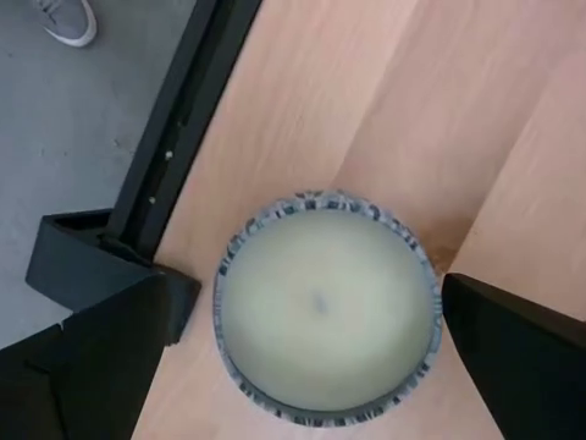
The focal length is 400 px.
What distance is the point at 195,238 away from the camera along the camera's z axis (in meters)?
0.14

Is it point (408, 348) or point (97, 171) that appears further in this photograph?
point (97, 171)

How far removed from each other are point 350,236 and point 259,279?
26mm

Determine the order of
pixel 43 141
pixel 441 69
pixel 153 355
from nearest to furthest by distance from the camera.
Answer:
pixel 153 355
pixel 441 69
pixel 43 141

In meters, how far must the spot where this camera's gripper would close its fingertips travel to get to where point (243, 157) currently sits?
0.05

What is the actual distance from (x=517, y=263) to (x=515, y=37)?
7.1 cm

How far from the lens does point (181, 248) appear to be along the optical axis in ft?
0.44

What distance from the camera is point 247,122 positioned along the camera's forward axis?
13.0cm

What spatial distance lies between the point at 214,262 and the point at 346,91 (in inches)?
2.83

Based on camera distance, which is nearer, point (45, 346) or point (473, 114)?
point (45, 346)

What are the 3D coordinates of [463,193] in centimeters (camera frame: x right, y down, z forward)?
(5.5, -0.8, 13.1)

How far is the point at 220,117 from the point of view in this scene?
130 millimetres

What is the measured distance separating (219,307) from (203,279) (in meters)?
0.04

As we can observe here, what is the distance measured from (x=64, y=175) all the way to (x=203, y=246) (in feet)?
3.37

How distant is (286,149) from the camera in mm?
131

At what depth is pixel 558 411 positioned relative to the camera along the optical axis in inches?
2.83

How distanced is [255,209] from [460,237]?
68 millimetres

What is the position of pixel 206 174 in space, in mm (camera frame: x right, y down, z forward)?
(-29, -16, 132)

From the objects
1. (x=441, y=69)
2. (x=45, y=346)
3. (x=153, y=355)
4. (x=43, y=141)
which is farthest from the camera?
(x=43, y=141)

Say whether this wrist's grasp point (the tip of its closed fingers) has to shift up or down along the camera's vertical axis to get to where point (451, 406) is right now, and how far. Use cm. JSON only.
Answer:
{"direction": "down", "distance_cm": 4.5}

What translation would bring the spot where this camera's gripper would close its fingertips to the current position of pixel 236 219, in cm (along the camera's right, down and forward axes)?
(-2.3, -1.9, 2.4)

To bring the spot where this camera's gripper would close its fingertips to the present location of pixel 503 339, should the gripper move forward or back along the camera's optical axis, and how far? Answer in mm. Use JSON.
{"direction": "back", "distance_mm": 25}

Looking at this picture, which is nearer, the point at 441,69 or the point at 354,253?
the point at 354,253

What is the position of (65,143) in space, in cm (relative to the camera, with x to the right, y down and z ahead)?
(-58.6, -19.6, 97.3)

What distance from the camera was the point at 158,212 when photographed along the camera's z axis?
0.444 feet

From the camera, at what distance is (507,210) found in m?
0.13

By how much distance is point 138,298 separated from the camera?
8.5cm
